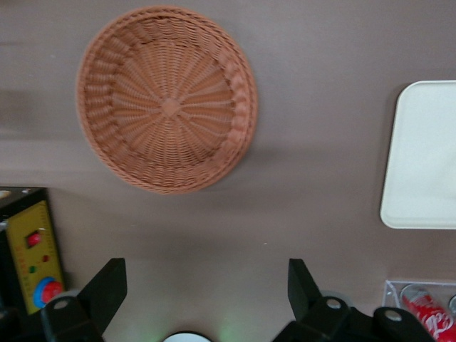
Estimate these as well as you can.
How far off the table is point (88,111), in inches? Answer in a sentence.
Measured up from the table, point (88,111) is at 1.8 inches.
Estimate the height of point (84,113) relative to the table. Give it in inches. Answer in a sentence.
Measured up from the table, point (84,113) is at 2.1 inches.
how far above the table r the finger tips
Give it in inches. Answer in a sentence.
The fingertips are 14.1 inches off the table.
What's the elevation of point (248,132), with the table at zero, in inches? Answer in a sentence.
Point (248,132) is 2.0 inches above the table.
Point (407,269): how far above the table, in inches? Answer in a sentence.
Relative to the table, the height of point (407,269) is 0.0 inches.
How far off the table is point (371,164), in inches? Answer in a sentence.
Relative to the table, the height of point (371,164) is 0.0 inches.
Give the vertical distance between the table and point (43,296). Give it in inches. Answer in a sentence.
Measured up from the table, point (43,296) is at 3.1 inches.
